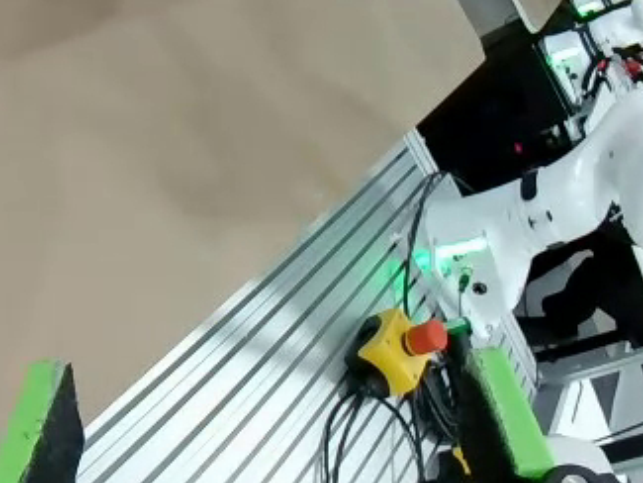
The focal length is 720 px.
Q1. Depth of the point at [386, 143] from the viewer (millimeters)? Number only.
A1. 753

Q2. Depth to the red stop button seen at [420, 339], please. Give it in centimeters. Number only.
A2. 81.8

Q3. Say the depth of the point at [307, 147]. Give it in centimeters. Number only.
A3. 64.1

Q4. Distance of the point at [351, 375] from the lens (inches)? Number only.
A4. 32.7

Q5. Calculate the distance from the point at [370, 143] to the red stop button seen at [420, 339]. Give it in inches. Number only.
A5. 9.4

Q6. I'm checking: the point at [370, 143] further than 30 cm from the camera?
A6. Yes.

